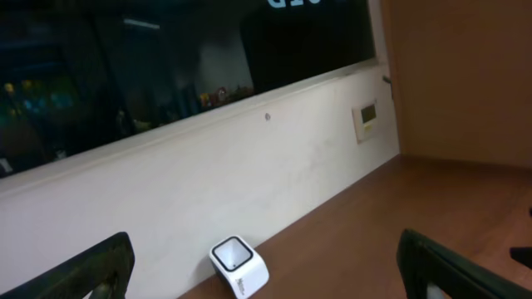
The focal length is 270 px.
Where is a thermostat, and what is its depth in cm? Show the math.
Position in the image: (364, 113)
Opposite edges: (364, 105), (368, 138)
Size in pixels = sqrt((368 - 364)^2 + (138 - 105)^2) = 33 px
Actual size ≈ 11.8 cm
Depth = focal length * actual size / size in pixels = 270 * 11.8 / 33 = 96.5 cm
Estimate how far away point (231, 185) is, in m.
0.692
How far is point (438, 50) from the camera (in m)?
0.852
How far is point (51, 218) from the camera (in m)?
0.499
